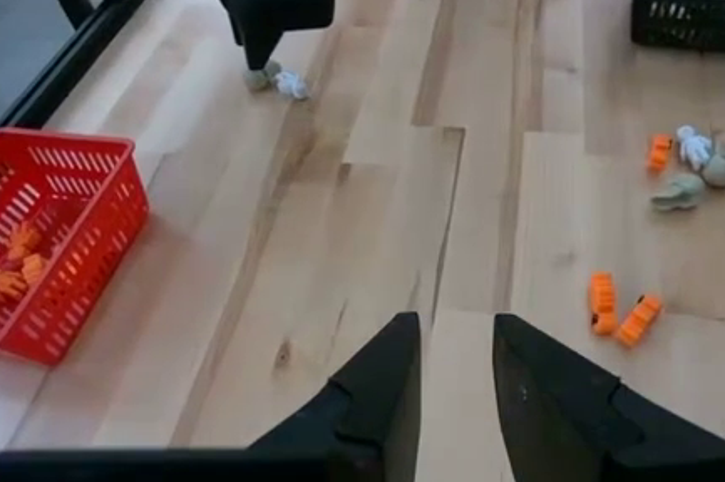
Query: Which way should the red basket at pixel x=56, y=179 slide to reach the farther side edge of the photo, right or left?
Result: right
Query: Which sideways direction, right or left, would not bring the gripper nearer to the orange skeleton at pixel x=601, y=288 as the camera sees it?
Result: left
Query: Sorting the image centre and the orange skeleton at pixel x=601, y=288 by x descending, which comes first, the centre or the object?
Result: the object
